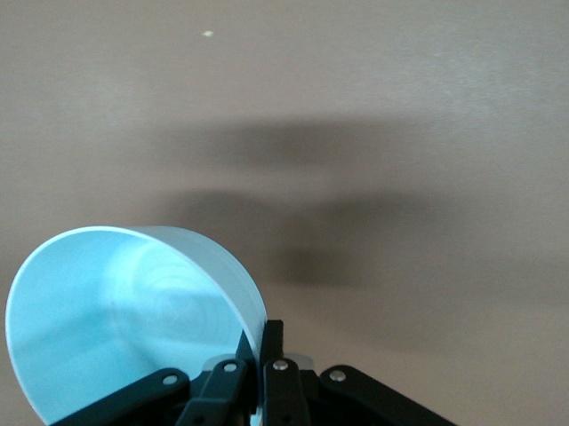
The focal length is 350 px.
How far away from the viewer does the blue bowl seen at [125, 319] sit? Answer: Approximately 189 millimeters.
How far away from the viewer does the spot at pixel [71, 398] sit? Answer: Approximately 165 millimeters.
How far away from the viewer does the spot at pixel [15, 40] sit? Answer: Approximately 268 millimeters.
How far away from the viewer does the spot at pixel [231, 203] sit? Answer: Approximately 258 millimeters.
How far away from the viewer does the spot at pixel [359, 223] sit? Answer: Approximately 239 millimeters.
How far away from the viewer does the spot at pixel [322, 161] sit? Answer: Approximately 234 millimeters.
